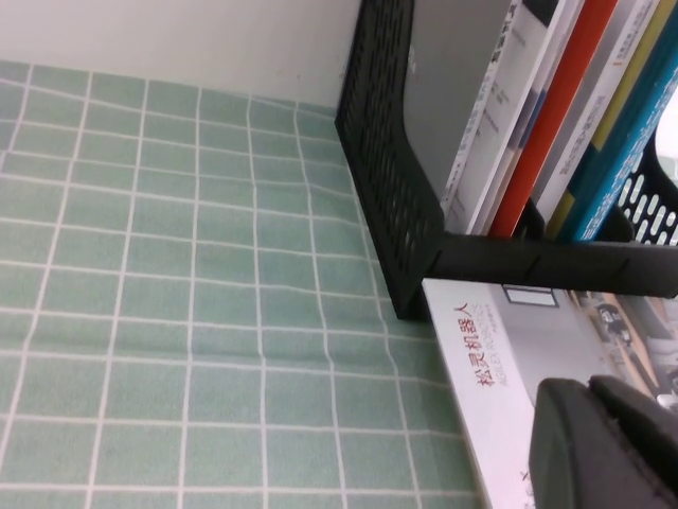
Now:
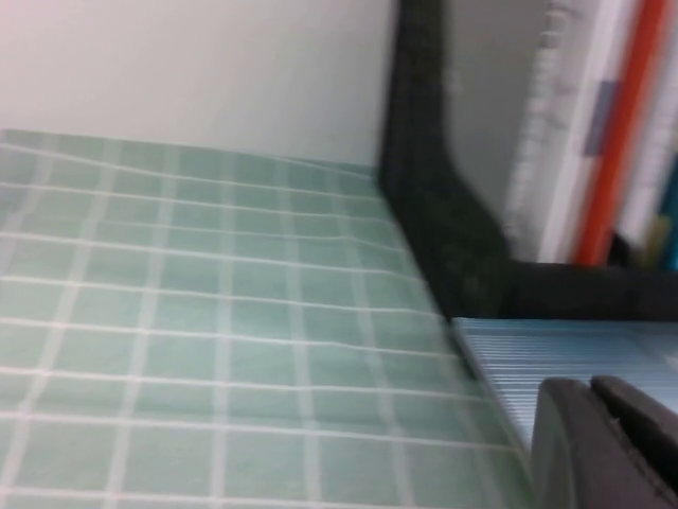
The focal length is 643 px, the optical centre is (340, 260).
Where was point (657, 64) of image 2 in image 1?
[572, 79]
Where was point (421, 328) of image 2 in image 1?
[361, 273]
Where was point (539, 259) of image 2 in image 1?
[465, 229]
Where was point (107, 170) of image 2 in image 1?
[83, 105]
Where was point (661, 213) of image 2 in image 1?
[568, 193]
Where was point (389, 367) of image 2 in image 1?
[333, 309]
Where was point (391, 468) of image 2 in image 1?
[328, 398]
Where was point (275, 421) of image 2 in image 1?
[235, 357]
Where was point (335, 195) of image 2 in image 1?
[298, 137]
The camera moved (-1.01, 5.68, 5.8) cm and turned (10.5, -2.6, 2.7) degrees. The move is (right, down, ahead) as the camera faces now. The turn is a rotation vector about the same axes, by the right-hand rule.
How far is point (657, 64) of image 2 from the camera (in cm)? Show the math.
In image 1: (572, 79)
Lens distortion: small
Without the rotation = (572, 79) rotated by (-10.5, 2.6, -2.7) degrees = (591, 188)
Shift in y = 188 - 64 = 124 px
Pixels from centre = 188 - 260 = -72 px
Depth = (focal length * move down - pixels from centre * move ahead) / shift = (643 * 5.68 - (-72) * 5.8) / 124 = (3652.24 - (-417.6)) / 124 = 4069.84 / 124 = 32.8 cm
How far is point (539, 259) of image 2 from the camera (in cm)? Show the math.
In image 1: (465, 229)
Lens distortion: small
Without the rotation = (465, 229) rotated by (-10.5, 2.6, -2.7) degrees = (498, 341)
Shift in y = 341 - 259 = 82 px
Pixels from centre = 341 - 260 = 81 px
Depth = (focal length * move down - pixels from centre * move ahead) / shift = (643 * 5.68 - 81 * 5.8) / 82 = (3652.24 - 469.8) / 82 = 3182.44 / 82 = 38.8 cm
